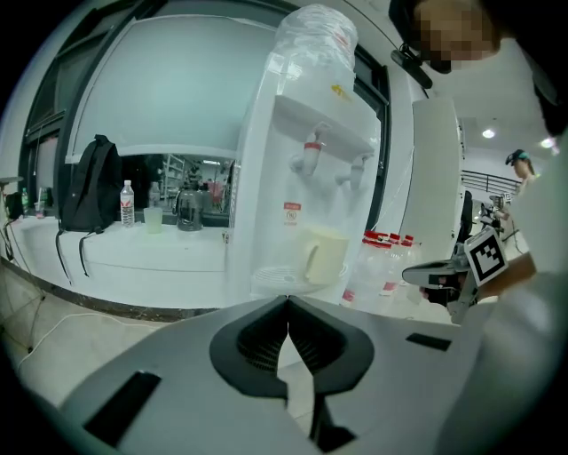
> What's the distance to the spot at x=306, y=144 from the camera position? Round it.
about 17 centimetres
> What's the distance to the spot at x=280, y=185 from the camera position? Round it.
about 22 centimetres
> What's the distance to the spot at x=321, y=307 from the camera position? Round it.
about 9 centimetres
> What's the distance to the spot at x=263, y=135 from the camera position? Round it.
about 16 centimetres
